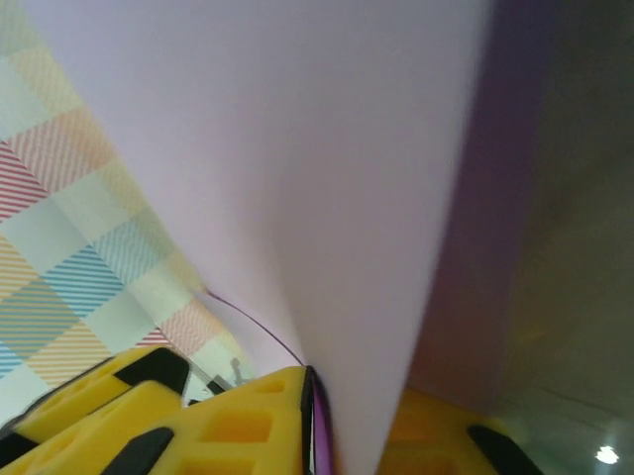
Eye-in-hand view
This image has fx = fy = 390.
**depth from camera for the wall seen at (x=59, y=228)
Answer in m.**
0.556

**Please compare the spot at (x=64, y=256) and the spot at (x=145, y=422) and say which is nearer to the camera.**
spot at (x=145, y=422)

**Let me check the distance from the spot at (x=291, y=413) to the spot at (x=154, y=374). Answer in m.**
0.105

